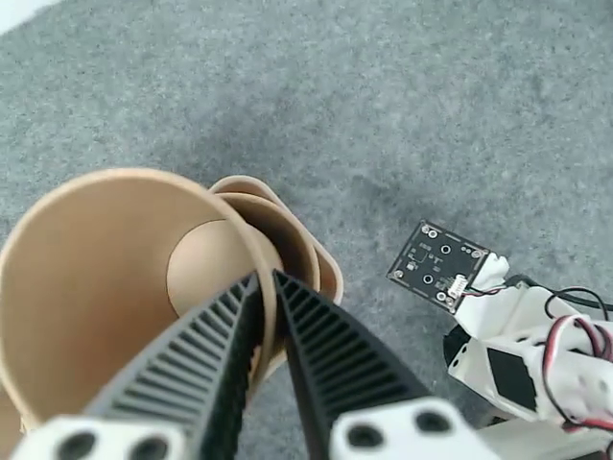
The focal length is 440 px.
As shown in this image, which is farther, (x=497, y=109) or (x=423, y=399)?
(x=497, y=109)

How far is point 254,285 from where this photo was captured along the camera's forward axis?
0.125 metres

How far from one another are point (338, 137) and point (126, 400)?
16.86 inches

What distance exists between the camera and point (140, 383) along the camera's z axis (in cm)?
8.8

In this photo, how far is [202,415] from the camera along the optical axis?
8.1 centimetres

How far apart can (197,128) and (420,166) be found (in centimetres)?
24.9

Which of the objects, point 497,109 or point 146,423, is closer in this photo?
point 146,423

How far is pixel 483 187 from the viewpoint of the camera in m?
0.492

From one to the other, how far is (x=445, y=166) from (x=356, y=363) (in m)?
0.433

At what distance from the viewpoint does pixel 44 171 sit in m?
0.449

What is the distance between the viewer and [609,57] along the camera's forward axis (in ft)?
1.730

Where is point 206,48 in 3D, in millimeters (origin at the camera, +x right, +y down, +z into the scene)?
(-110, -200, 480)

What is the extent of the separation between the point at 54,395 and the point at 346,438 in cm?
11.1

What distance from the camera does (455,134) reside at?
0.496 m

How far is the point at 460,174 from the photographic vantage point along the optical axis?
1.612 feet

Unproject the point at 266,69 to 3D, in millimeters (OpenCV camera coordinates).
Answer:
(-45, -178, 484)

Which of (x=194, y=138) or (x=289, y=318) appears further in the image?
(x=194, y=138)
